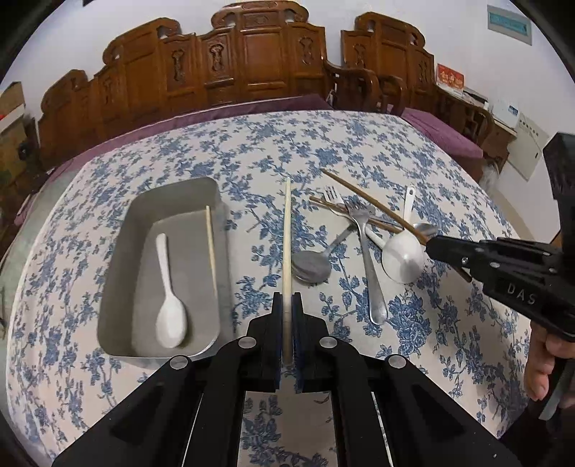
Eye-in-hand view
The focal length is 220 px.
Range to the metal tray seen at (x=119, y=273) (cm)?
18.5 centimeters

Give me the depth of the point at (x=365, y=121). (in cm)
51.6 centimeters

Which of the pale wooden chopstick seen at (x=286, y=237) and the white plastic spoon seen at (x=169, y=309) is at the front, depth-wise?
the pale wooden chopstick

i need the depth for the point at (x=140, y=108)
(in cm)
87.9 centimeters

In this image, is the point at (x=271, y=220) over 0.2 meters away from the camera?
yep

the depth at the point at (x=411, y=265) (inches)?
8.5 inches

